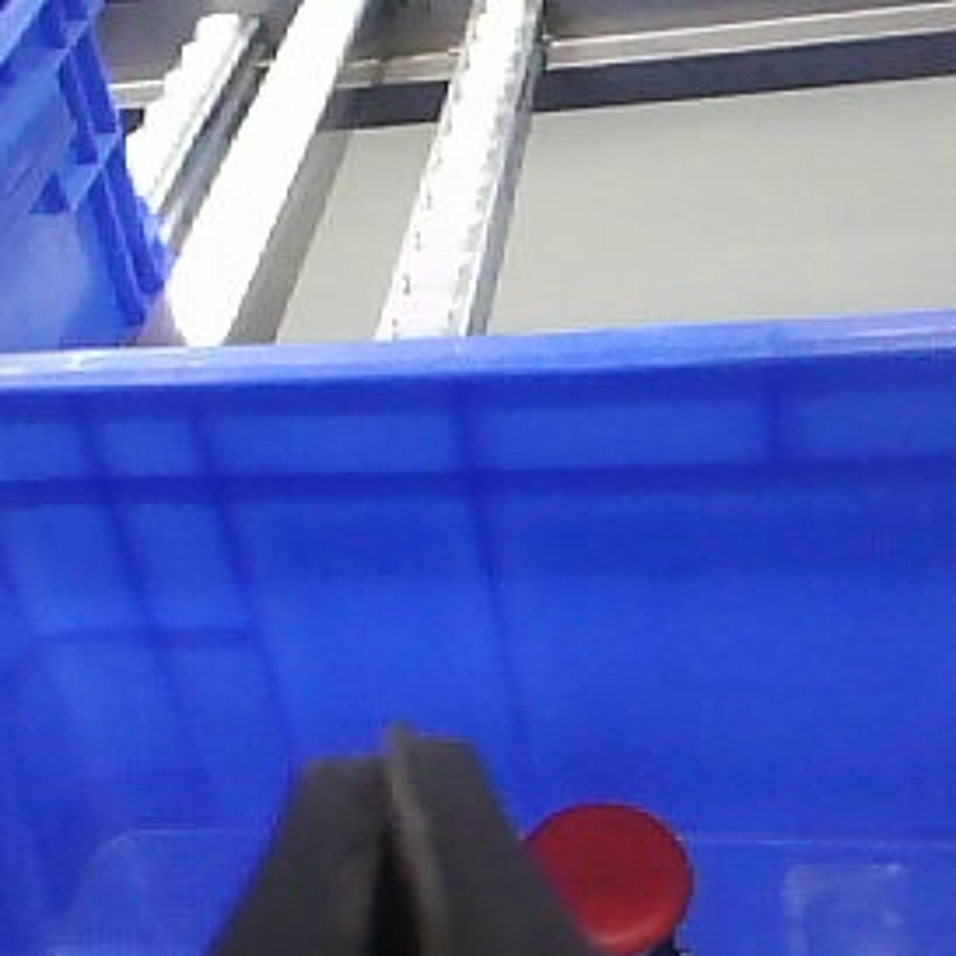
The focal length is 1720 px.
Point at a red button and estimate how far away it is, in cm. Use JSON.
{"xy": [618, 866], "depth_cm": 37.6}
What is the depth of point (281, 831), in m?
0.098
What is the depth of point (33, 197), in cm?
62.4
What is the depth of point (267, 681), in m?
0.460
